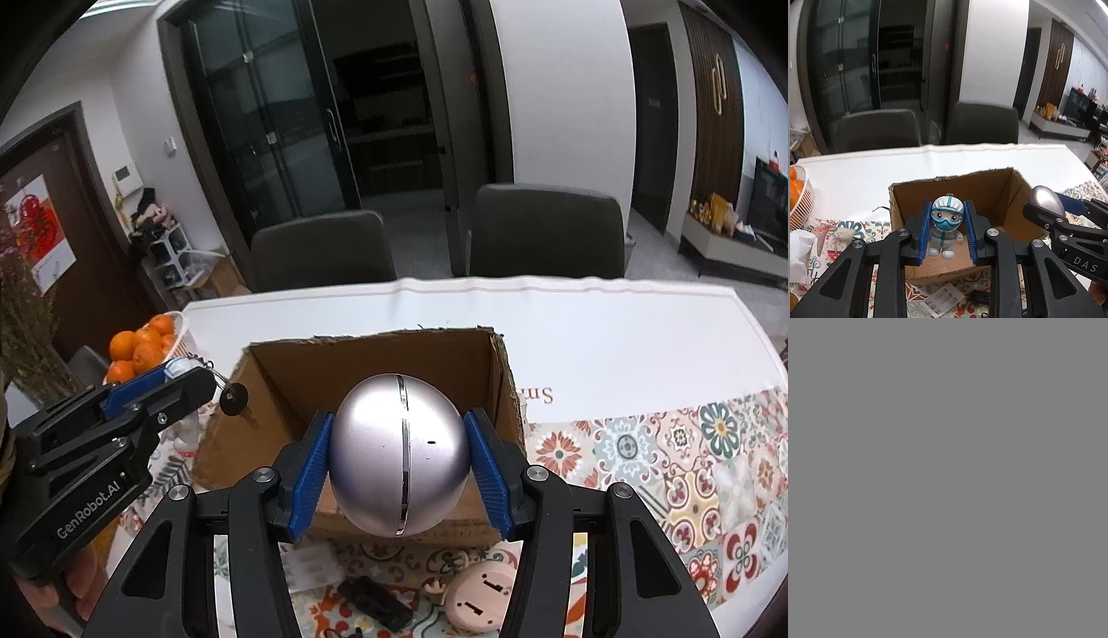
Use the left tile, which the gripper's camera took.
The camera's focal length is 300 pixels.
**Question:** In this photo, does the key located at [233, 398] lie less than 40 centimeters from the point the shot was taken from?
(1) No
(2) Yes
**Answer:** 2

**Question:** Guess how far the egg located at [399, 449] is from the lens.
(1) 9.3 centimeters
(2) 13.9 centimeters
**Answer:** 1

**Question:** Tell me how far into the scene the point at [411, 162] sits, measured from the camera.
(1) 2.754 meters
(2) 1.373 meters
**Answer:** 1

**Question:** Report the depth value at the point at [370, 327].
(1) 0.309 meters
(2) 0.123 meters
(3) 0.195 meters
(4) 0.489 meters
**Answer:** 4

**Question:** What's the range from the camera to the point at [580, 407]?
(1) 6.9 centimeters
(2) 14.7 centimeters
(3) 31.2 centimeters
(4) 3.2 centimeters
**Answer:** 3

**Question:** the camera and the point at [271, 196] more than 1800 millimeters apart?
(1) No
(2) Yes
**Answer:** 1

